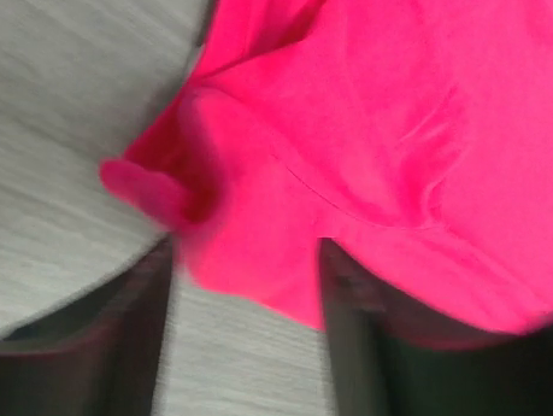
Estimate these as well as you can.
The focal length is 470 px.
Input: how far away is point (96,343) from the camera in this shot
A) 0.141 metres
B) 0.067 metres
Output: B
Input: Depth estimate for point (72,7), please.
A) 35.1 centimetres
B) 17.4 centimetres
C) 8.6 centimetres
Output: B
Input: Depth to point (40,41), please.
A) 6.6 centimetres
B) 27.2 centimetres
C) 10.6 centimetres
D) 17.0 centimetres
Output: D
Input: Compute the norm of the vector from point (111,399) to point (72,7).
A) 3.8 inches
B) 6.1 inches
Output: B
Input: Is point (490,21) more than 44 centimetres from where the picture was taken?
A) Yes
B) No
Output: B
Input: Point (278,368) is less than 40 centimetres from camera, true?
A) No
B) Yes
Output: B
